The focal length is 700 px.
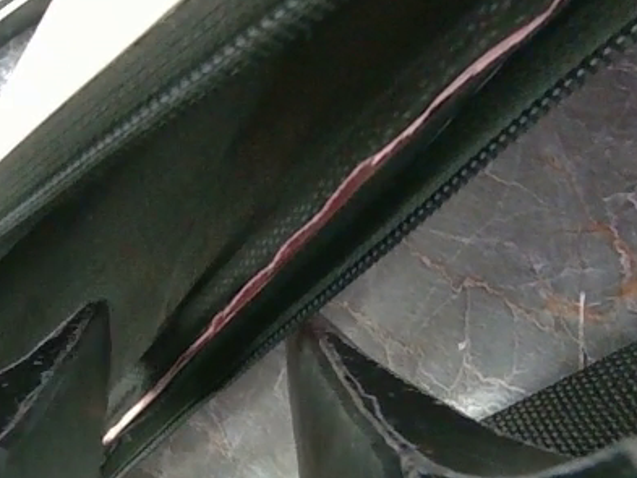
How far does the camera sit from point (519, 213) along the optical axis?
0.182 metres

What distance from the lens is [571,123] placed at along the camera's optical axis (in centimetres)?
17.7

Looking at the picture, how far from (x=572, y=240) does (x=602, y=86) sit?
0.036m

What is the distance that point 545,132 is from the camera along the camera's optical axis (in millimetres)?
180

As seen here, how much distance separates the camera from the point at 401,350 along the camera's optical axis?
0.648 ft

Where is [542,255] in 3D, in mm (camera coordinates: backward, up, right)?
(-178, -4, 52)

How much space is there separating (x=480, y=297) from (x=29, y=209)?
118mm

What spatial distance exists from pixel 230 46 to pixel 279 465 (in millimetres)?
158

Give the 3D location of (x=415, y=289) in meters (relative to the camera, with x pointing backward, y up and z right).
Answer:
(-0.196, -0.014, 0.025)

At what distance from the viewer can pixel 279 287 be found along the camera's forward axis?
136 mm

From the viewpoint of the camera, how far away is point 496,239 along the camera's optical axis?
18.5cm

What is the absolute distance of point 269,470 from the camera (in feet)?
0.721

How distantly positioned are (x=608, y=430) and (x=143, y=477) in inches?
6.32

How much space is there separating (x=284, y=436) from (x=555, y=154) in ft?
0.368

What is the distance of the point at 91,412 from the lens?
0.316 ft

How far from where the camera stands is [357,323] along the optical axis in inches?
8.09

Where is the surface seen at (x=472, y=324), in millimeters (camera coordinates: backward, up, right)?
(-187, -22, 38)
